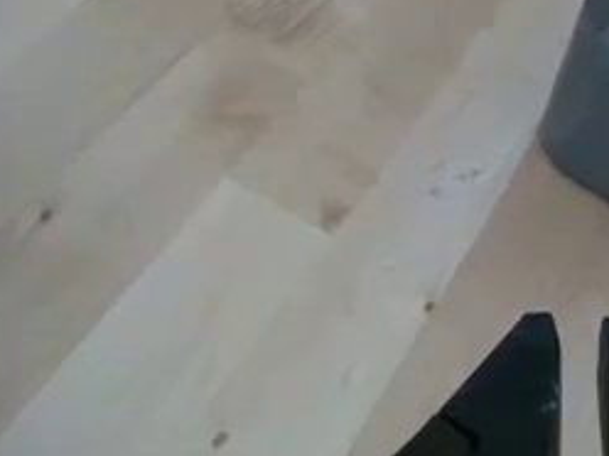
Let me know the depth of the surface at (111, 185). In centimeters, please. It's roughly 31.3 centimeters from the lens.
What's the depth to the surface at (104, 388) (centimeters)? Looks like 27.7 centimeters.
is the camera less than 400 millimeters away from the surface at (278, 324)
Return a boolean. true
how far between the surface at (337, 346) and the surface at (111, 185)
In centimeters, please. Just about 10.2 centimeters.
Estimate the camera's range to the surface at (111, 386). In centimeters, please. That's 27.7 centimeters.
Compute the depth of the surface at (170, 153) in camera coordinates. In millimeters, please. About 320 millimeters.
